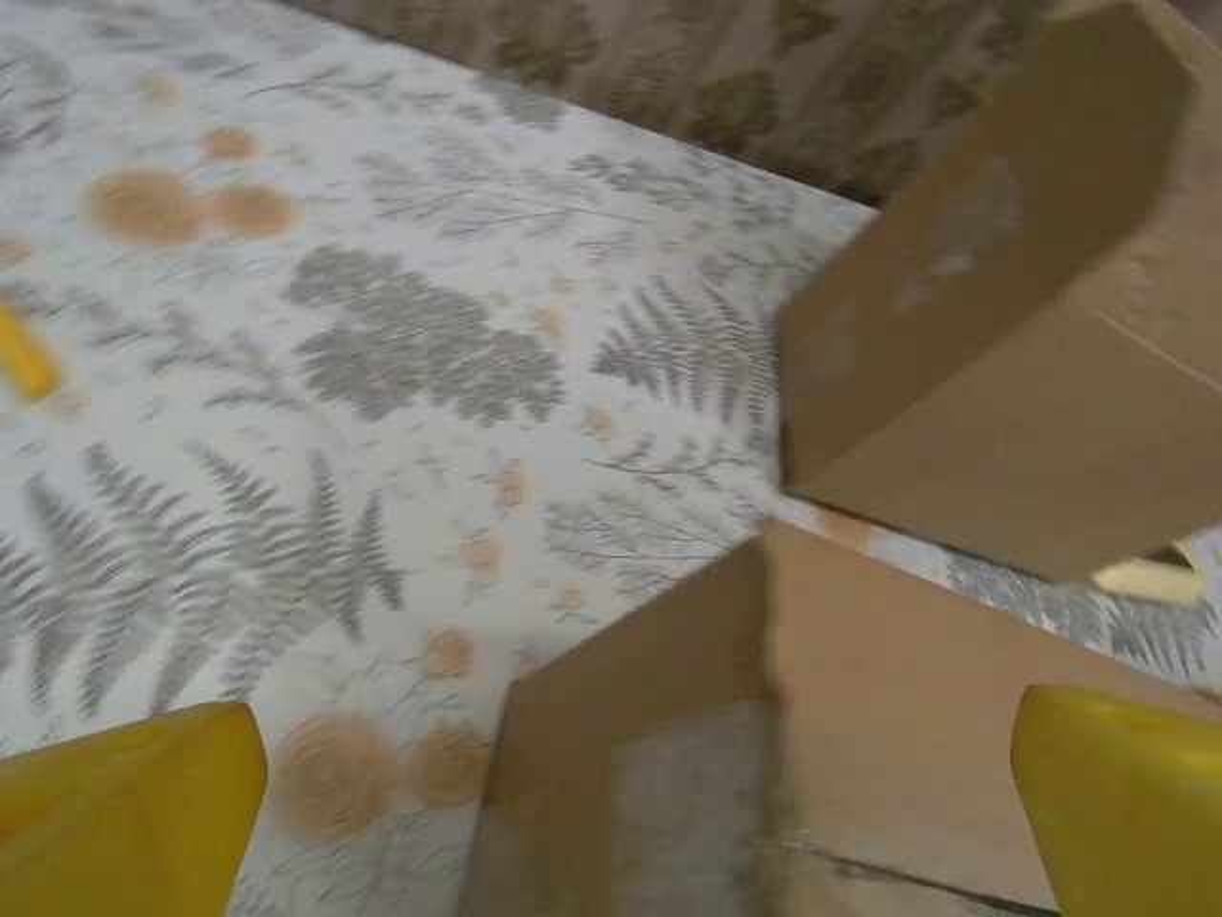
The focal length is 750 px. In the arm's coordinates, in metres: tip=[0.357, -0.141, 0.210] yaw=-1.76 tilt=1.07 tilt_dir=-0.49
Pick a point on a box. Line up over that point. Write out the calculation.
Box: pixel (860, 746)
Going straight down, the gripper lands at: (345, 836)
Offset right in the image ≈ 0.067 m
Offset up in the image ≈ 0.008 m
Image right, in the arm's axes = (cos(yaw), sin(yaw)) = (cos(-1.76), sin(-1.76)) = (-0.188, -0.982)
Image up, in the arm's axes = (-sin(yaw), cos(yaw)) = (0.982, -0.188)
Move = offset right × image right + offset up × image up = 0.067 × (-0.188, -0.982) + 0.008 × (0.982, -0.188) = (-0.005, -0.067) m
New position = tip + move = (0.357, -0.141) + (-0.005, -0.067) = (0.352, -0.208) m
Length of the move = √((-0.005)² + (-0.067)²) = 0.067 m
Already lined up (within 0.02 m)? 0.067 ≥ 0.02, so no
